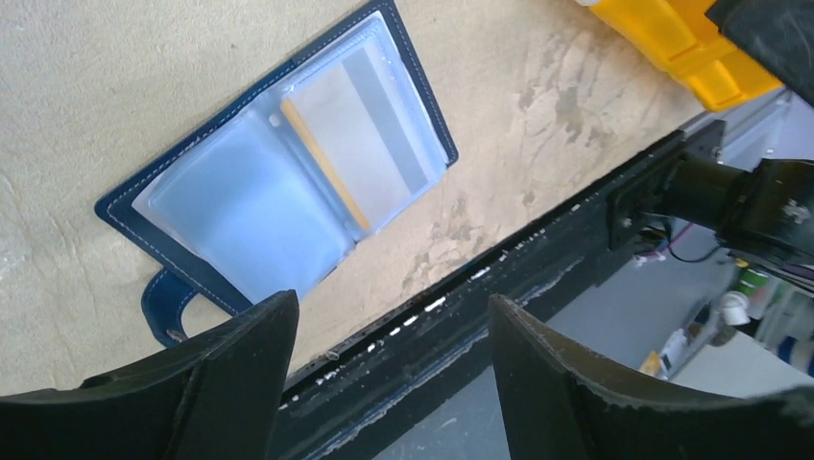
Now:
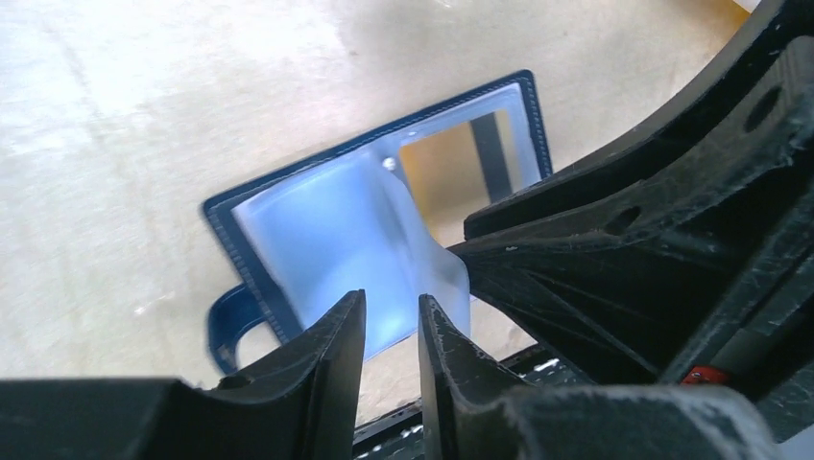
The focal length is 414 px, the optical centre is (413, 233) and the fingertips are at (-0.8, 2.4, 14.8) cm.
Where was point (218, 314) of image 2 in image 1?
[151, 300]
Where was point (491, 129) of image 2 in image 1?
[366, 67]
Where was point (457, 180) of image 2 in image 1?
[346, 126]
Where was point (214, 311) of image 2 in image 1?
[146, 298]
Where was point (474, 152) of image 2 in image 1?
[355, 94]
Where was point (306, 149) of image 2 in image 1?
[186, 127]
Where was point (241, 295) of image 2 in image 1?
[166, 278]
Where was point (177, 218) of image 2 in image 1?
[61, 226]
